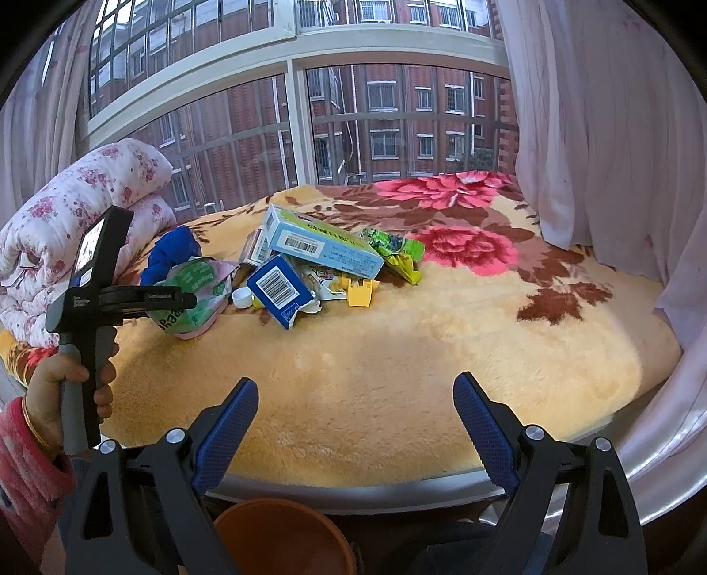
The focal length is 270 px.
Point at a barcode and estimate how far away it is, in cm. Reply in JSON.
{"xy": [276, 286], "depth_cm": 26.8}
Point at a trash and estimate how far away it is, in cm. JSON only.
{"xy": [295, 234], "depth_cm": 26.9}
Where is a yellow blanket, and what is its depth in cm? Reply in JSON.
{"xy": [560, 336], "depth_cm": 22.7}
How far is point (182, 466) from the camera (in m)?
0.06
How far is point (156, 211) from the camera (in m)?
0.58
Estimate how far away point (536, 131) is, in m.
0.41
